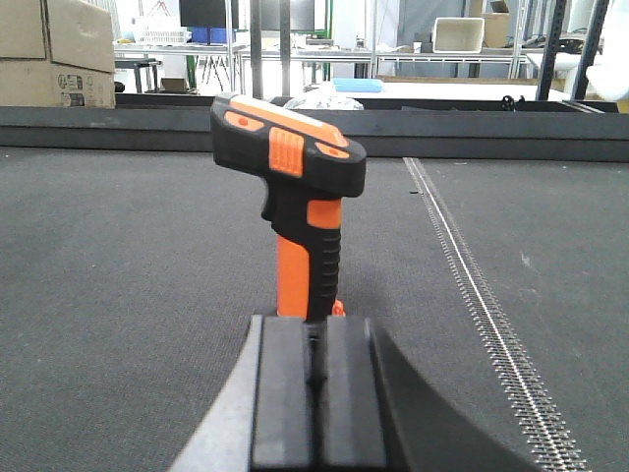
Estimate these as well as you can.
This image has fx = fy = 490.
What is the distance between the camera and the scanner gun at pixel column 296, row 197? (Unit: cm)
32.2 cm
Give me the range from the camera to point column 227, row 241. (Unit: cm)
54.3 cm
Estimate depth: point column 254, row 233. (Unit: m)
0.563 m
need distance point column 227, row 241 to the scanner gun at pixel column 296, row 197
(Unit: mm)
240 mm
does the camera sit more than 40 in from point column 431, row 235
nope
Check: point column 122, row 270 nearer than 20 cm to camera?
nope
